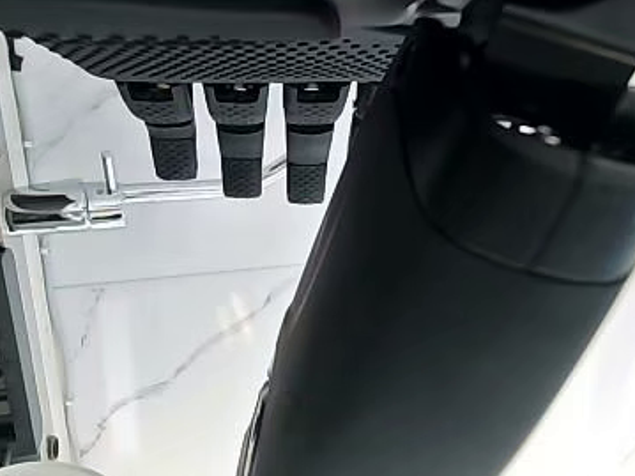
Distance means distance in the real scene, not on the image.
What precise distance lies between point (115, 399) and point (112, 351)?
73 millimetres

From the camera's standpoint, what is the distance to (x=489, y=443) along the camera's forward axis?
8.0 cm

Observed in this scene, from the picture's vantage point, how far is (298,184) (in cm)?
20.2

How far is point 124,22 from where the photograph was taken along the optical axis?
0.207ft

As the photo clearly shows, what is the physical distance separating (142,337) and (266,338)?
0.167 metres

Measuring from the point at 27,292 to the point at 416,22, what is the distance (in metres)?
0.520

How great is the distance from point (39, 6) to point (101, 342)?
0.676 metres

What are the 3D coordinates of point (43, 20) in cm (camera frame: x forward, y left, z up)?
(6.4, 3.5, 2.7)

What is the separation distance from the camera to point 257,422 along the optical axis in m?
0.102

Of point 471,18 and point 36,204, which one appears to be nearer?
point 471,18

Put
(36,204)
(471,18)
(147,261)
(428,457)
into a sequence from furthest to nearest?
1. (147,261)
2. (36,204)
3. (428,457)
4. (471,18)

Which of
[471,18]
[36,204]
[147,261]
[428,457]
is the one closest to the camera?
[471,18]

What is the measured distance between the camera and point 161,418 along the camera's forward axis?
74.8cm

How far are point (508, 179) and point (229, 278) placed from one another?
65.8cm

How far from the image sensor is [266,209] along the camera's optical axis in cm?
67.9

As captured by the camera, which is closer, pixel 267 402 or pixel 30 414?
pixel 267 402

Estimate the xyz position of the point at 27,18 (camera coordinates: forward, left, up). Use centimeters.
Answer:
(6.3, 3.7, 2.7)

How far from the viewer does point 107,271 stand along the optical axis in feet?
2.099

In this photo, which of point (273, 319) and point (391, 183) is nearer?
point (391, 183)

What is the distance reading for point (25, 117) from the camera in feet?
1.781

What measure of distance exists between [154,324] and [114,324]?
50mm

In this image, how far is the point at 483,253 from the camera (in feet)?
0.210

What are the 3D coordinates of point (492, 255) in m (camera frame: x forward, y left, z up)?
(0.064, -0.020, -0.002)
